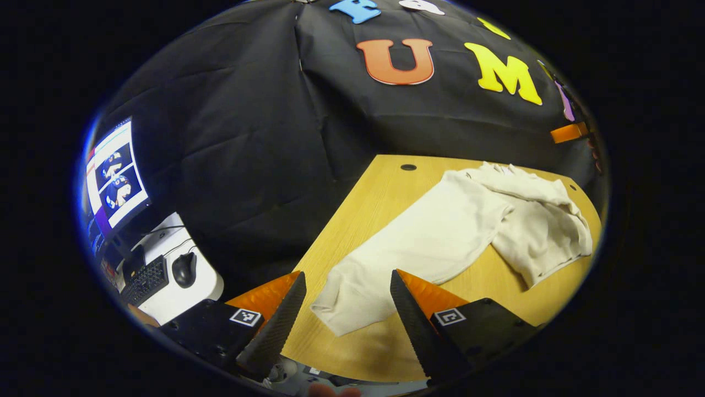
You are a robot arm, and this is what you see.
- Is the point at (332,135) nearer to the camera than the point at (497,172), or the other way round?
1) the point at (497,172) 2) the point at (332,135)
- 1
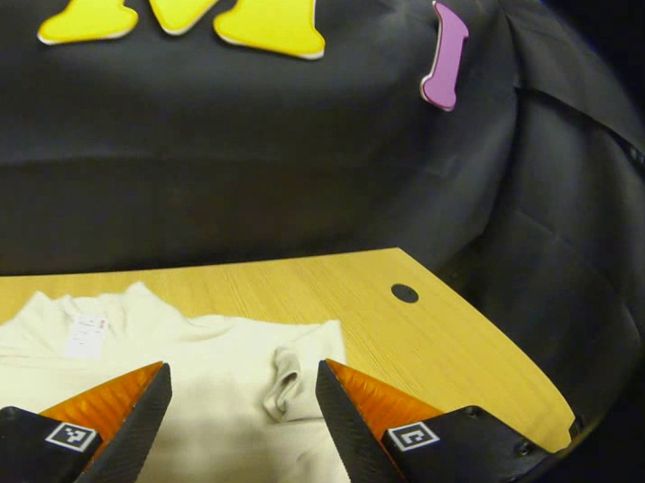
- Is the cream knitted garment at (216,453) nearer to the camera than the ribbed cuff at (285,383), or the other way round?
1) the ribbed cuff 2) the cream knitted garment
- 2
